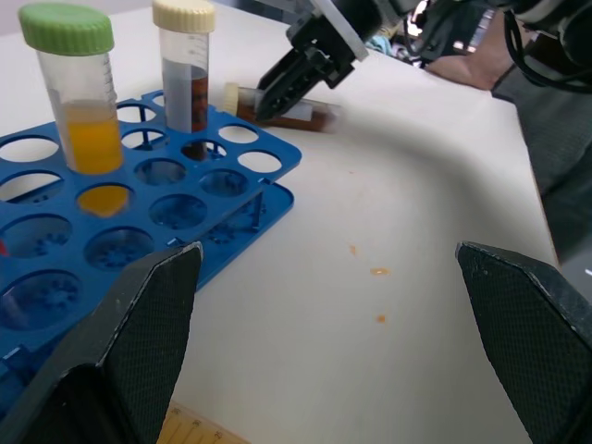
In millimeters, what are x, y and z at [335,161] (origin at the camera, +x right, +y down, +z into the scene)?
(34, -56, 328)

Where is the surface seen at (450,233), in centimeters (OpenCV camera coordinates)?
(11.9, 0.8, 28.3)

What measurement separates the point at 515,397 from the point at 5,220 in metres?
0.199

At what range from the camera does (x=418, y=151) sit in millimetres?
383

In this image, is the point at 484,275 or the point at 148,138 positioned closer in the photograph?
the point at 484,275

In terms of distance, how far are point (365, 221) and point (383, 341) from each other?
0.100 metres

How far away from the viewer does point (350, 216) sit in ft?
0.896

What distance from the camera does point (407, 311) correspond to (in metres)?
0.217

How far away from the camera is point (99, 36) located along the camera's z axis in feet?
0.520

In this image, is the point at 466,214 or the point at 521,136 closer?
the point at 466,214

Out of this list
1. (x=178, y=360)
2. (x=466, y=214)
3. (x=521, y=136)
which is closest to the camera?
(x=178, y=360)

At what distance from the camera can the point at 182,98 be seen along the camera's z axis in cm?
22.8

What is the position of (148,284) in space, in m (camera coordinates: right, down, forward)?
(-0.029, 0.012, 0.070)

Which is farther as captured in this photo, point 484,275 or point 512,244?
point 512,244

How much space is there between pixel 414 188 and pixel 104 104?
24.8 cm

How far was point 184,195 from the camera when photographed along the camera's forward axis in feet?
0.642

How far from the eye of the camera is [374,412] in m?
0.167

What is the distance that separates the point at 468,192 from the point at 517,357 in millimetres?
294

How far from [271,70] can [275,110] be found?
0.037 meters

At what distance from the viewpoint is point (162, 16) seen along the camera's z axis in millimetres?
198

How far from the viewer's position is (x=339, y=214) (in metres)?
0.274

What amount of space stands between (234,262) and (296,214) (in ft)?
0.213

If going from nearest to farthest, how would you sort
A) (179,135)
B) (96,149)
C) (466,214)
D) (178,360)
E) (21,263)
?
(178,360)
(21,263)
(96,149)
(179,135)
(466,214)
